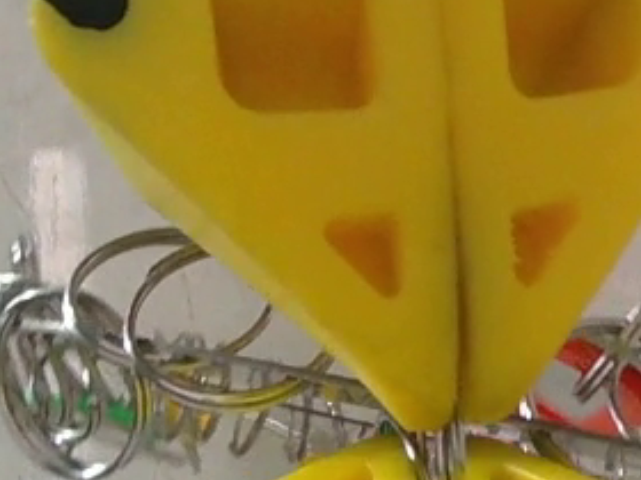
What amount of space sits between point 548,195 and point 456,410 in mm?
17

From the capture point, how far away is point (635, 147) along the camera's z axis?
6.0 centimetres

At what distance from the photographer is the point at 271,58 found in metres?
0.063

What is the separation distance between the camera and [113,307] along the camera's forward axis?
299 millimetres

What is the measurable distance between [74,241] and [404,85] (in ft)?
0.873

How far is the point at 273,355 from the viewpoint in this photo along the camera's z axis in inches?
11.38

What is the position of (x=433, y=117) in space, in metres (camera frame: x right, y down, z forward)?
(0.007, -0.008, 0.058)

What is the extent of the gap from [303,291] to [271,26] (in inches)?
0.71

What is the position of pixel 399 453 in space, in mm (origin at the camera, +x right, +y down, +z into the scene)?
(8, 20, 87)

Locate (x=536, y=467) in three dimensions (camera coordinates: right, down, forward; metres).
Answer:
(0.020, 0.021, 0.083)

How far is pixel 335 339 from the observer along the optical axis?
0.062 meters

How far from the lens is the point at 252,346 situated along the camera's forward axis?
289 mm

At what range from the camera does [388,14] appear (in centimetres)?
5.7

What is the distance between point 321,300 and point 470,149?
1.4 cm

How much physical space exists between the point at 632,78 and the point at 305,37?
23 millimetres

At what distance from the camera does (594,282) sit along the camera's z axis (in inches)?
2.46

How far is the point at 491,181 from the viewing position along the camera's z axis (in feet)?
0.194
